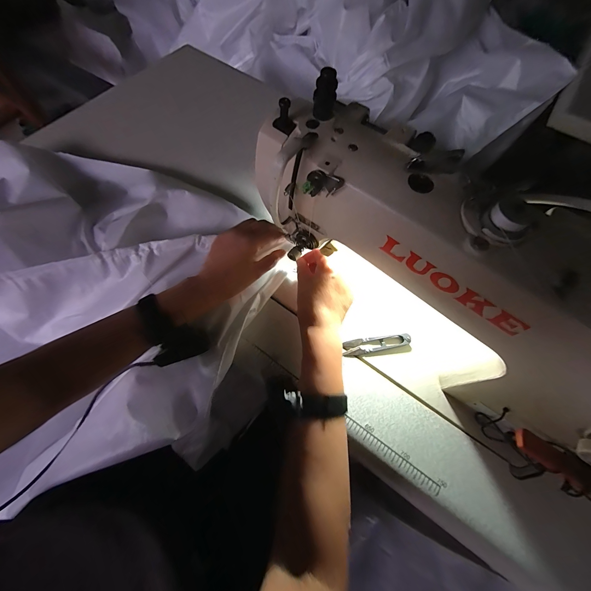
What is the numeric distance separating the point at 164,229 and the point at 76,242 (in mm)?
147

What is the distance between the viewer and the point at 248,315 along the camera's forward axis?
38.1 cm

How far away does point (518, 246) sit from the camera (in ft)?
0.65

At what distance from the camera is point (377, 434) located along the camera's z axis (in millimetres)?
343

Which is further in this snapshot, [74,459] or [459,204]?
[74,459]

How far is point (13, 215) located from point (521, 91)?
1.21 meters

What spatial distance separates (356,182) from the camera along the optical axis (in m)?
0.22

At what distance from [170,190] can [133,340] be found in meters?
0.26

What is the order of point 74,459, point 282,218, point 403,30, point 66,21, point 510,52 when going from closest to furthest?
point 282,218
point 74,459
point 403,30
point 510,52
point 66,21

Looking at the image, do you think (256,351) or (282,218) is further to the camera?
(256,351)

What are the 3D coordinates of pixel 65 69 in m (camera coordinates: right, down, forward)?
(-1.198, -1.177, 1.375)

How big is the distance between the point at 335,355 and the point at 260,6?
108.9 cm

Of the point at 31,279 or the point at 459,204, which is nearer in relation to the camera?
the point at 459,204

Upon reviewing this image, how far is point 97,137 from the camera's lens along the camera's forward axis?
21.16 inches

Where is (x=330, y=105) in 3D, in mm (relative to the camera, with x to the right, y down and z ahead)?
(31, -168, 235)

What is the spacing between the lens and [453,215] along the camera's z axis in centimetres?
20.7

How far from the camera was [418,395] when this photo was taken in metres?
0.36

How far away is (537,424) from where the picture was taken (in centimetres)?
29.1

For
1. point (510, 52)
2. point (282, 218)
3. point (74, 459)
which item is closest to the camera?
point (282, 218)

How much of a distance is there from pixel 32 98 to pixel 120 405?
209.6cm

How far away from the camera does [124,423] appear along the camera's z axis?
1.174 ft

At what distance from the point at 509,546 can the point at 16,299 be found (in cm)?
72.5

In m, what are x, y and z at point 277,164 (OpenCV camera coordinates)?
(-0.014, -0.104, 0.212)
